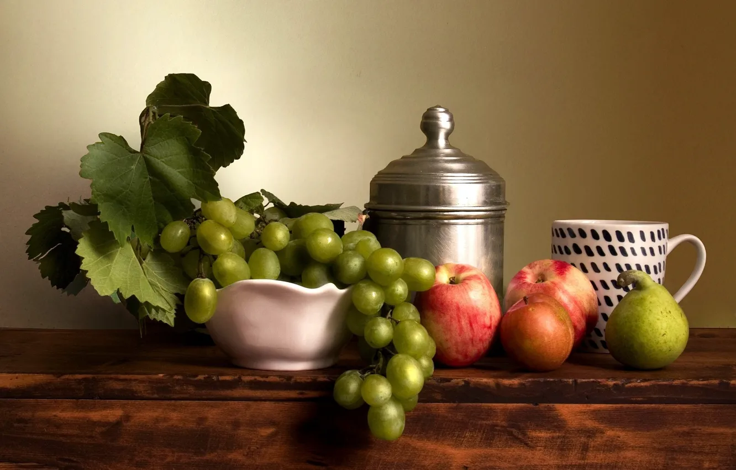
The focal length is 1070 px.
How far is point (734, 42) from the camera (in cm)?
104.3
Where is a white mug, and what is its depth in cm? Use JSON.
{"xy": [618, 257], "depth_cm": 88.0}
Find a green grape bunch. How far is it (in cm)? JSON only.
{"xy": [316, 266], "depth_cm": 79.6}
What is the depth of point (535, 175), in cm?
106.1
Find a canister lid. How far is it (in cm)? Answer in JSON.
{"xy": [437, 175], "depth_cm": 89.2}
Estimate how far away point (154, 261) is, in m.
0.80
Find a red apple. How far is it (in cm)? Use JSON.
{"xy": [460, 314], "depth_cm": 81.0}
